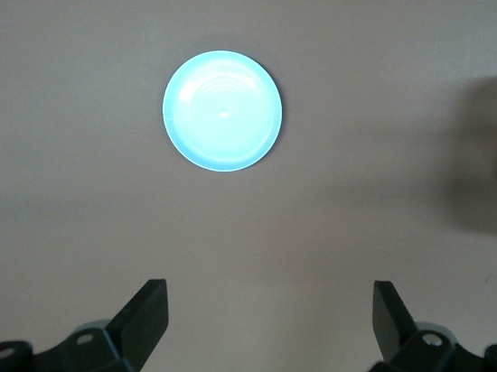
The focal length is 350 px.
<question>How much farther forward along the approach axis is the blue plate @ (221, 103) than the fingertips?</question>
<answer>0.397 m</answer>
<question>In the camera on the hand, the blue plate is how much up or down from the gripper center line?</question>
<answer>Up by 0.130 m</answer>
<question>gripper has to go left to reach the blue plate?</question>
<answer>Yes</answer>
